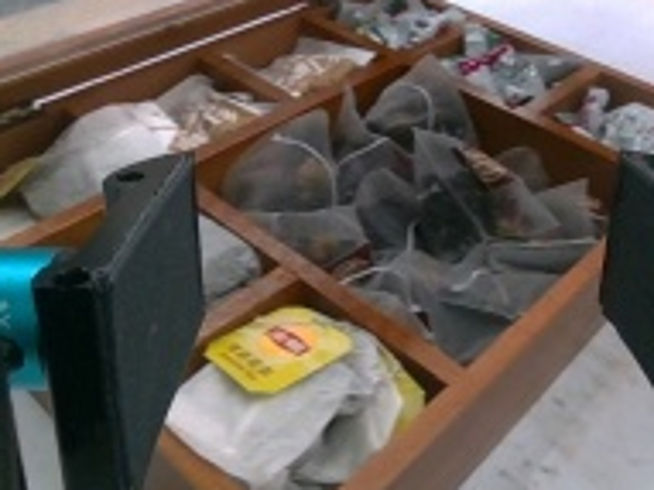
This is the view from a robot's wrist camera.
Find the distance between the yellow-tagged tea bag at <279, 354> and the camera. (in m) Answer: 0.194 m
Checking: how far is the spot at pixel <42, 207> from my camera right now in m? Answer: 0.253 m
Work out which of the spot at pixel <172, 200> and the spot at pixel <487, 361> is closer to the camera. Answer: the spot at pixel <172, 200>
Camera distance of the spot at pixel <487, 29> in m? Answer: 0.353 m
